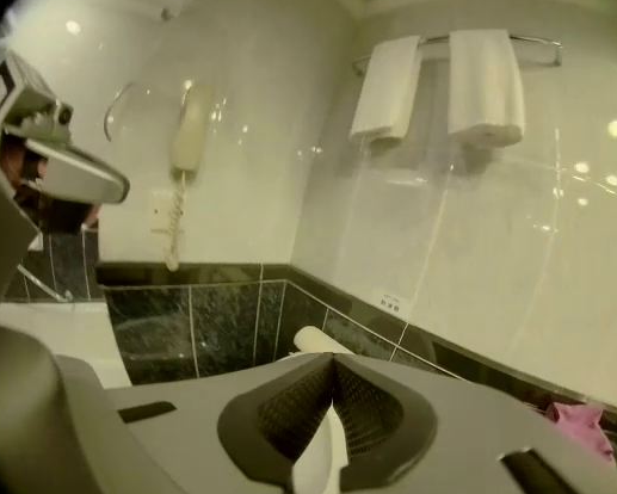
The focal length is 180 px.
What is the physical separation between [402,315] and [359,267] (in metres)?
0.163

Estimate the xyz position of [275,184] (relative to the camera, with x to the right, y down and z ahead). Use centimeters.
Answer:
(-10.8, -19.9, 56.4)

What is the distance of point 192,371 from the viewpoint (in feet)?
1.632

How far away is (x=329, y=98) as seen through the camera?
58.5cm

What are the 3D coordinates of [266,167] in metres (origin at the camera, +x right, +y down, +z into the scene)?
(-0.130, -0.241, 0.530)

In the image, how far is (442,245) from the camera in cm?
31.0

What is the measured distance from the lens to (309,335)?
1.594 ft

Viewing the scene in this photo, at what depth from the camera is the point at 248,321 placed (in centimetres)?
62.2

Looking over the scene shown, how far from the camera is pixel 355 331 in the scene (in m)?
0.453

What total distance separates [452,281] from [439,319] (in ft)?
0.285

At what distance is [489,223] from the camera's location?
0.241 meters

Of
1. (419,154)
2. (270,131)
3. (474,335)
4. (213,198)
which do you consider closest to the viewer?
(474,335)

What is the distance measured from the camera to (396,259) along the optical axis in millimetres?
383

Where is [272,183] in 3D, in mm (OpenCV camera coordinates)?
(-115, -201, 557)

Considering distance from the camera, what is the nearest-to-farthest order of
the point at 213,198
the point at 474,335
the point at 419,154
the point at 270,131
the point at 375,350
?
the point at 474,335
the point at 419,154
the point at 375,350
the point at 213,198
the point at 270,131

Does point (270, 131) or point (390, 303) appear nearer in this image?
point (390, 303)

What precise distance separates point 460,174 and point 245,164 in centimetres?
53.5

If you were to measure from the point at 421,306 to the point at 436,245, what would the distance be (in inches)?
5.39

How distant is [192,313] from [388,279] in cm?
55.7

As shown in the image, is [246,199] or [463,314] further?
[246,199]

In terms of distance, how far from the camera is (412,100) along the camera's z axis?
318 mm

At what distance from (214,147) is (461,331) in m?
0.714

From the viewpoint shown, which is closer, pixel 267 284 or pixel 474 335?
pixel 474 335
